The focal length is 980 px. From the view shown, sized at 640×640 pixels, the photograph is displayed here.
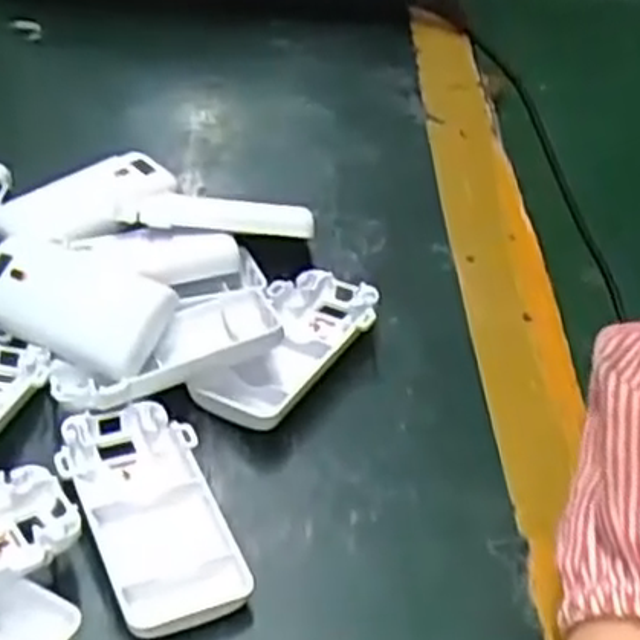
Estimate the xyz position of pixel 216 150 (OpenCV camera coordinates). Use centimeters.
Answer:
(-6.0, -9.8, 56.2)

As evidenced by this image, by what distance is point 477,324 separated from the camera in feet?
1.52

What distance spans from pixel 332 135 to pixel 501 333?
182 mm

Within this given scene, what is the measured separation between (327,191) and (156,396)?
0.18 metres

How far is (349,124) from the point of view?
58.3 cm

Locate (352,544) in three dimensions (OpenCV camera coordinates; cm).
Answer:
(1.2, 8.3, 36.4)

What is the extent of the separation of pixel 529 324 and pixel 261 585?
7.46 inches

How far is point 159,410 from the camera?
0.39m

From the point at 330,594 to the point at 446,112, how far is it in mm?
337

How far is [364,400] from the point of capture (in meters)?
0.42

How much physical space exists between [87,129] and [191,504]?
309mm

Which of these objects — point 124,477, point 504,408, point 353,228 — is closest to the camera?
point 124,477

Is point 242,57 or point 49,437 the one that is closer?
point 49,437

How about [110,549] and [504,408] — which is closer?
[110,549]

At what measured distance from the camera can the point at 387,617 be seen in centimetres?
34.5

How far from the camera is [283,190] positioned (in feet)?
1.72

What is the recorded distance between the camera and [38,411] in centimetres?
39.5

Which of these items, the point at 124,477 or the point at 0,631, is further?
the point at 124,477

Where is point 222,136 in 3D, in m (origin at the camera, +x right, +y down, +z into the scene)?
(-0.057, -0.107, 0.569)

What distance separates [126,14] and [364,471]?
15.47 inches

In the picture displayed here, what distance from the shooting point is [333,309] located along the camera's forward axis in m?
0.45

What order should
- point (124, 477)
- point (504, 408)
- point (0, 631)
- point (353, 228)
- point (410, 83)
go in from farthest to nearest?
point (410, 83) → point (353, 228) → point (504, 408) → point (124, 477) → point (0, 631)

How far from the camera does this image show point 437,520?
37.5cm
